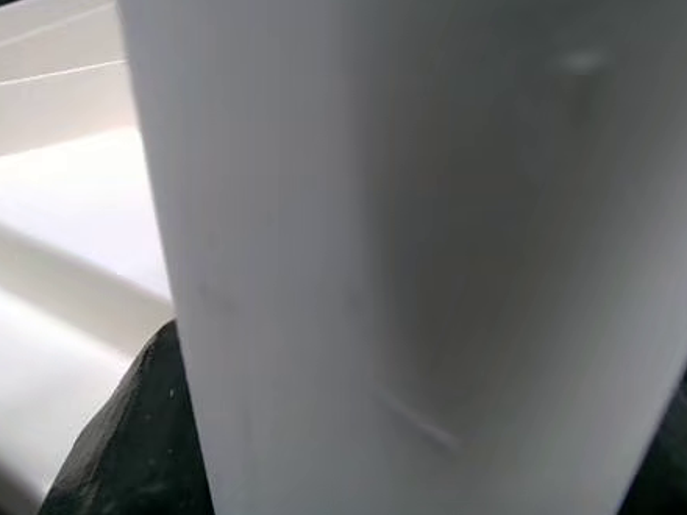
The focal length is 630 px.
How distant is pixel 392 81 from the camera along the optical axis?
0.050m

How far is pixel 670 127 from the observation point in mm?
63

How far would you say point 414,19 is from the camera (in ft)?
0.160

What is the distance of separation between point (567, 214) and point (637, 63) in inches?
0.55

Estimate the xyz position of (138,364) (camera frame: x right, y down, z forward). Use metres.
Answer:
(-0.023, 0.012, 0.071)

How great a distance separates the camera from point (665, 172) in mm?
69

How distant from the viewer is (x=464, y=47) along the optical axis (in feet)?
0.163

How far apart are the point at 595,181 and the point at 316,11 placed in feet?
0.094

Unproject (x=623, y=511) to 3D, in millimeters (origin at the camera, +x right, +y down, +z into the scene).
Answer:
(27, 24, 62)

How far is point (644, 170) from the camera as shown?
0.063 metres

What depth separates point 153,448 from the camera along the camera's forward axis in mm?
60

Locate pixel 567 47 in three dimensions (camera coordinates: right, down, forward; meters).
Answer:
(0.018, -0.017, 0.051)

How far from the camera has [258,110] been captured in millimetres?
55

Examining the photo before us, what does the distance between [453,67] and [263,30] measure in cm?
1.6

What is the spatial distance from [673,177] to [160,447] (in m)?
0.063

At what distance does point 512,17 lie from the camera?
49mm

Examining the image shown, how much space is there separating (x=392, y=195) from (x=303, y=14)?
0.054ft
